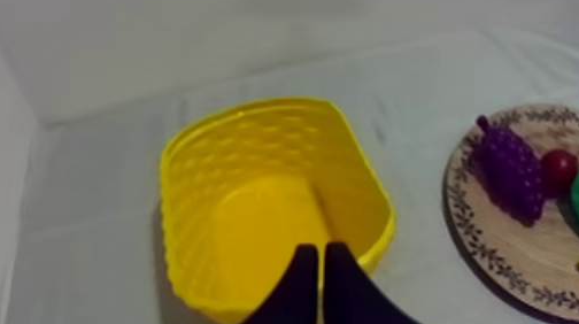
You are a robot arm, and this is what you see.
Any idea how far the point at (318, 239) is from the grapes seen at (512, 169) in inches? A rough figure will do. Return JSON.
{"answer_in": 9}

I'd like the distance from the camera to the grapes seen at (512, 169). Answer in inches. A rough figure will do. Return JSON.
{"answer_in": 17}

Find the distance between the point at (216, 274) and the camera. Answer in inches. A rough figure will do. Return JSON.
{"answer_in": 18}

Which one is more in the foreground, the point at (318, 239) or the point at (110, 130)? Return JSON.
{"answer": "point at (318, 239)"}

